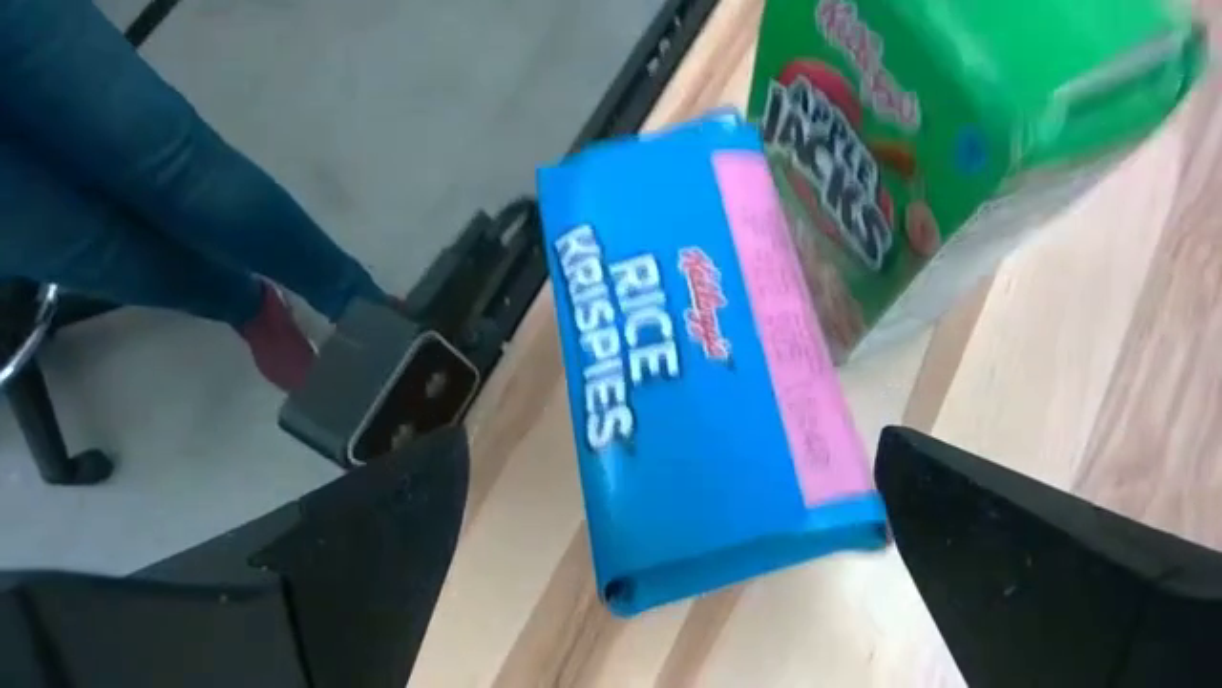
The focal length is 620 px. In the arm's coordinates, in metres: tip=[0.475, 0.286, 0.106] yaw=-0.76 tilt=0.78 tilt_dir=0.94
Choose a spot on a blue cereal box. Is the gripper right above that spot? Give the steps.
Blue cereal box: pixel (707, 364)
Where the gripper would land: (675, 452)
Error right in the image ≈ 0.006 m
Error up in the image ≈ 0.006 m
Image right, in the arm's axes = (cos(yaw), sin(yaw)) = (cos(-0.76), sin(-0.76)) = (0.725, -0.689)
Image up, in the arm's axes = (-sin(yaw), cos(yaw)) = (0.689, 0.725)
Move = error right × image right + error up × image up = 0.006 × (0.725, -0.689) + 0.006 × (0.689, 0.725) = (0.008, 0.000) m
Target = tip + move = (0.475, 0.286) + (0.008, 0.000) = (0.483, 0.286) m
Length of the move = √(0.008² + 0.000²) = 0.008 m
Lined up (within 0.02 m)? 0.008 < 0.02, so yes
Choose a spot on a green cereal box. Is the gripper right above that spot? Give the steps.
Green cereal box: pixel (938, 155)
Where the gripper would land: (675, 452)
Error right in the image ≈ 0.052 m
Error up in the image ≈ 0.052 m
Image right, in the arm's axes = (cos(yaw), sin(yaw)) = (cos(-0.76), sin(-0.76)) = (0.725, -0.689)
Image up, in the arm's axes = (-sin(yaw), cos(yaw)) = (0.689, 0.725)
Move = error right × image right + error up × image up = 0.052 × (0.725, -0.689) + 0.052 × (0.689, 0.725) = (0.074, 0.002) m
Target = tip + move = (0.475, 0.286) + (0.074, 0.002) = (0.549, 0.288) m
Length of the move = √(0.074² + 0.002²) = 0.074 m
Lined up (within 0.02 m)? 0.074 ≥ 0.02, so no
